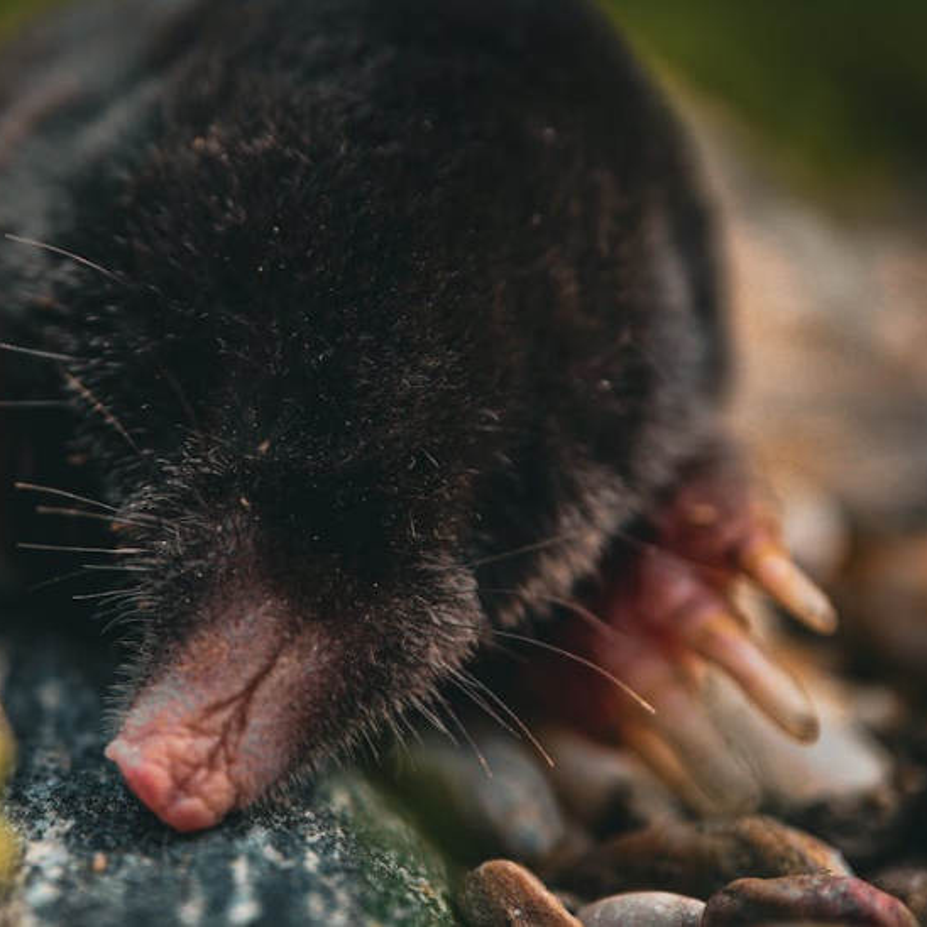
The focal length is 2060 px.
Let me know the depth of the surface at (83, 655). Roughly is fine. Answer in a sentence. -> The surface at (83, 655) has a depth from the camera of 11 cm.
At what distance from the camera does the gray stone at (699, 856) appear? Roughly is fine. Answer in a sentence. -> The range from the camera to the gray stone at (699, 856) is 10 cm.
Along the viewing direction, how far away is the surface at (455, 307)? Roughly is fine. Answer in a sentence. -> Relative to the camera, the surface at (455, 307) sits at a depth of 10 cm.
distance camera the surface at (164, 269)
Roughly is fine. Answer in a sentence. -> The camera sees the surface at (164, 269) at a depth of 11 cm.
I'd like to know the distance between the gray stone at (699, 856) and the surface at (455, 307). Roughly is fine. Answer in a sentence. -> Between the gray stone at (699, 856) and the surface at (455, 307), the distance is 3 cm.
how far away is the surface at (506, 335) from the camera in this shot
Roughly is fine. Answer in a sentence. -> The surface at (506, 335) is at a depth of 10 cm.
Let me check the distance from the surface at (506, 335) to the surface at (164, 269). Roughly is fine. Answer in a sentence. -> The distance of the surface at (506, 335) from the surface at (164, 269) is about 2 cm.
